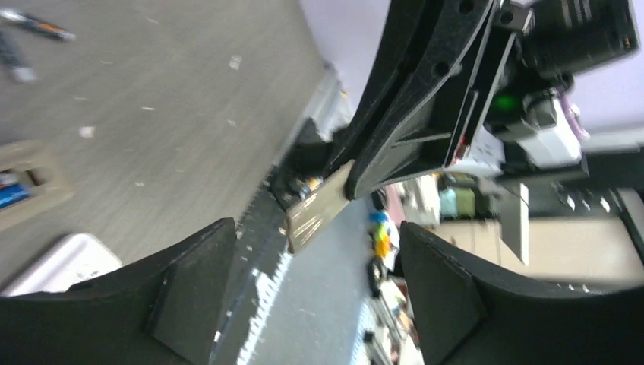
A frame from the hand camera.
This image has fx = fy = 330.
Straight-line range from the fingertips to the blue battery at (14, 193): 207 mm.
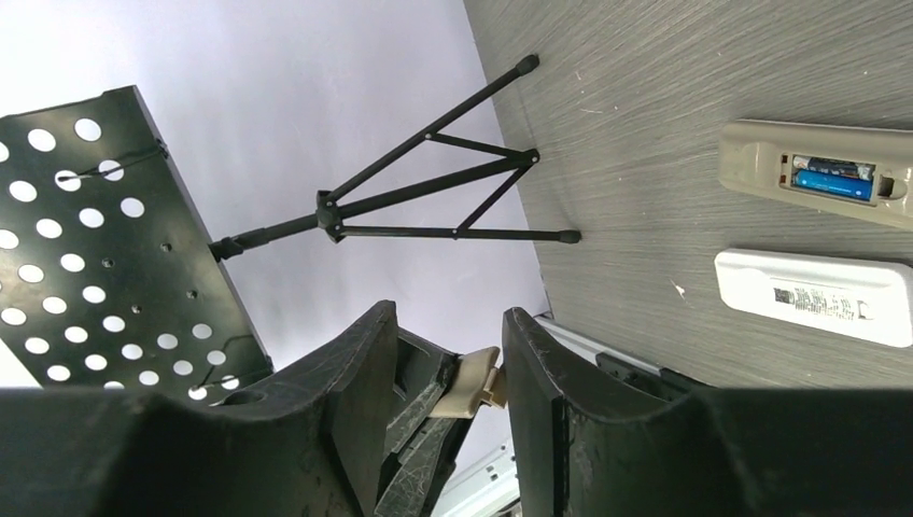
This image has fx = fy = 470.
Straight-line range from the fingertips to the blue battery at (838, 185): 256 mm.
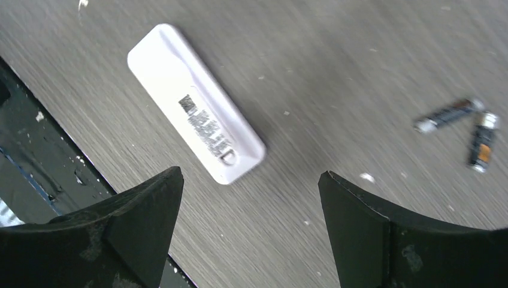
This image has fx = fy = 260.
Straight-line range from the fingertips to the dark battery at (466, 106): 161 mm.
